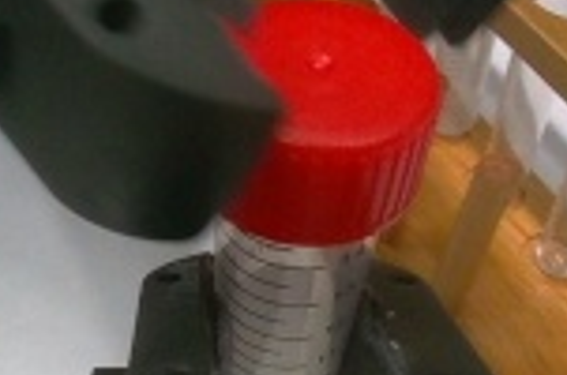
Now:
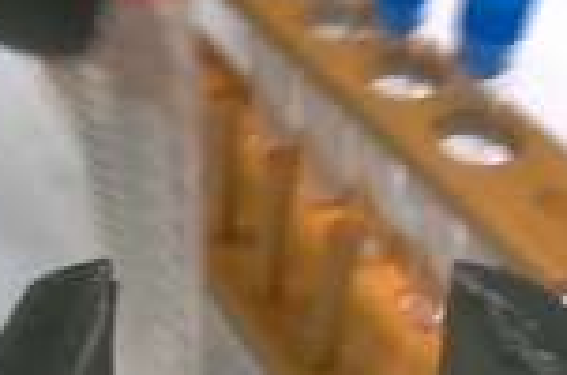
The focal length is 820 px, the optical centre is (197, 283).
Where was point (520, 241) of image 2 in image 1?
out of view
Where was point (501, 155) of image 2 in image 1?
out of view
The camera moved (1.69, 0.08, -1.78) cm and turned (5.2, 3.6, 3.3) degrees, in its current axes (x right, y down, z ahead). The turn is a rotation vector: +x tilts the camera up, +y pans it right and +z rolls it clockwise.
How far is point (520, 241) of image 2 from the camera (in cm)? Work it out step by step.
Match in image 1: out of view, so can't triangulate
Depth by eye ≈ 18.2 cm
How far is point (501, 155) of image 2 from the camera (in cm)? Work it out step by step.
Match in image 1: out of view, so can't triangulate
Depth by eye ≈ 21.0 cm
